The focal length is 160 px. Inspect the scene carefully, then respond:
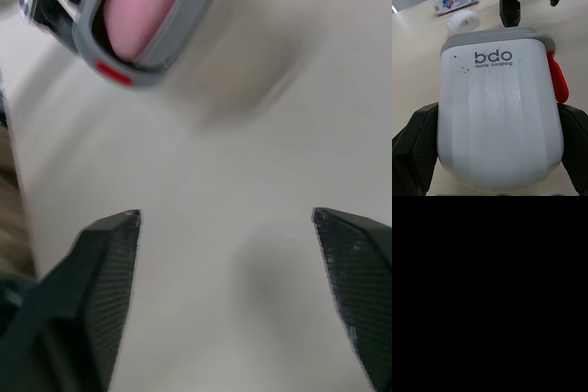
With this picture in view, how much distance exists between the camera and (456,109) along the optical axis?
7.7 cm

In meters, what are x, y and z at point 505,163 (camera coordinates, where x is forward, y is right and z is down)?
(0.067, 0.007, 0.027)

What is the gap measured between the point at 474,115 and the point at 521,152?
0.026 meters

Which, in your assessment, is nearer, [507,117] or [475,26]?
[507,117]

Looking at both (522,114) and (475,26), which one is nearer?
(522,114)

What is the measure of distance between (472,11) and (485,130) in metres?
0.285

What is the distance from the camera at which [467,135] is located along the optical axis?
0.072 metres

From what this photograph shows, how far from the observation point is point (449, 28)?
0.972 feet

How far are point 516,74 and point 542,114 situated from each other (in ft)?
0.076

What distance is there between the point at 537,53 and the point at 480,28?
24.2 cm

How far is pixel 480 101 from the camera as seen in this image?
77 mm

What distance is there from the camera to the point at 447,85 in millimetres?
84

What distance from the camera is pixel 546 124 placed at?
0.073m

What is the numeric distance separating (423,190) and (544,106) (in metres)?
0.065

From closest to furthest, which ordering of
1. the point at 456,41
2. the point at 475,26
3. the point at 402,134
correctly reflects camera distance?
the point at 402,134 < the point at 456,41 < the point at 475,26

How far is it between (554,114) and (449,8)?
41.9 cm

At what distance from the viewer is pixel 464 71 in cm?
8.5

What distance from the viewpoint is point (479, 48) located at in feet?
0.294

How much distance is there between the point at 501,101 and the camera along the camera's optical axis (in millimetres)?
76

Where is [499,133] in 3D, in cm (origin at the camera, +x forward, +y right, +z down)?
(7.1, 0.4, 1.6)

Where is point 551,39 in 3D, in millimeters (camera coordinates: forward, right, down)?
(97, 37, -35)

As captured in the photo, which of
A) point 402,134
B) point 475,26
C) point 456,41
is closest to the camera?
point 402,134
